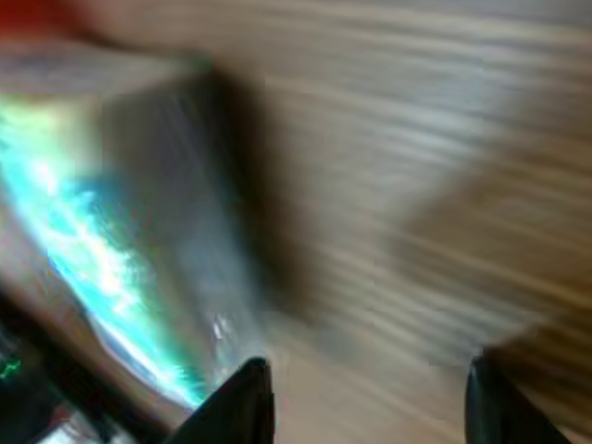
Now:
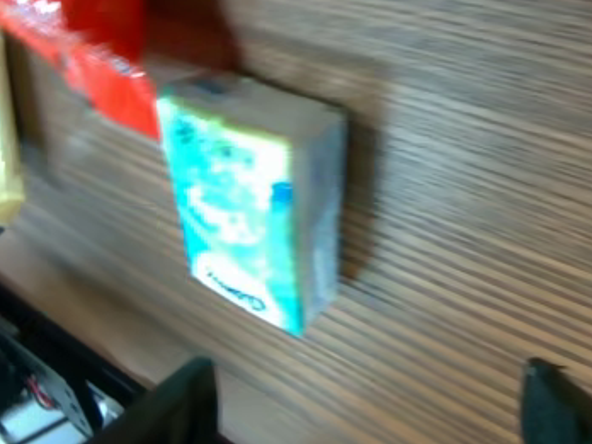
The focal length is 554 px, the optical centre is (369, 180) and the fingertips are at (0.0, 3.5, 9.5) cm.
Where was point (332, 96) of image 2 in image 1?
[177, 39]
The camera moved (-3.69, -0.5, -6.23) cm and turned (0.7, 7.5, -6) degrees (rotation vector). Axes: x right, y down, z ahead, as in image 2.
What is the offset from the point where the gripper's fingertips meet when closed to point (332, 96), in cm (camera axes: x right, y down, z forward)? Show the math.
Match in image 1: (177, 39)
Lens distortion: small
Corrected for the turn = (177, 39) rotated by (-0.7, -7.5, 6) degrees = (109, 15)
Parallax in x = 109 − 332 = -223 px
Pixels from centre = 109 − 369 = -260 px
Depth = (focal length × move right − pixels from centre × move ahead) / parallax = (554 × (-3.69) − (-260) × (-6.23)) / (-223) = (-2044.26 − 1619.8) / (-223) = -3664.06 / (-223) = 16.4 cm
Right of the camera = (x − centre x) × depth / focal length = (332 − 369) × 16.4 / 554 = -1.1 cm
Down from the camera = (y − centre y) × depth / focal length = (96 − 180) × 16.4 / 554 = -2.5 cm
Offset = (right, down, depth) − fingertips = (-1.1, -2.5, 16.4) − (0.0, 3.5, 9.5) = (-1.1, -6.0, 6.9) cm
Would the fingertips close on that exact spot? no
